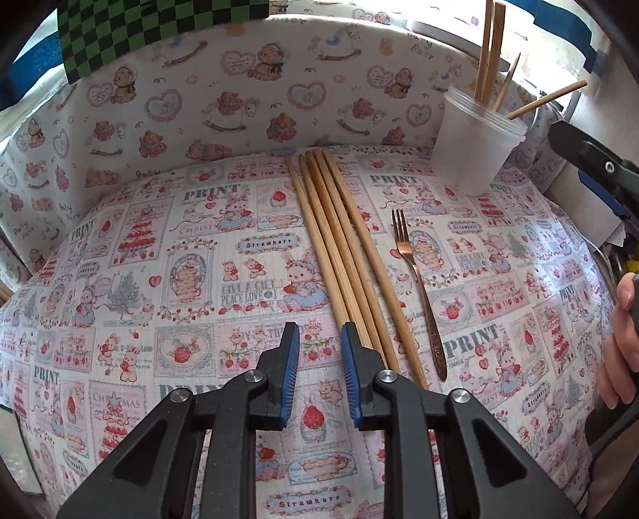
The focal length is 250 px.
So how far away from us is point column 189, row 263 in this picture?
Answer:
The depth is 15.7 centimeters.
Next, the distance between point column 158, row 111 and point column 443, row 130.
Answer:
roughly 28.1 centimeters
Give me the depth of point column 337, row 423.
Answer:
11.0 centimeters from the camera.
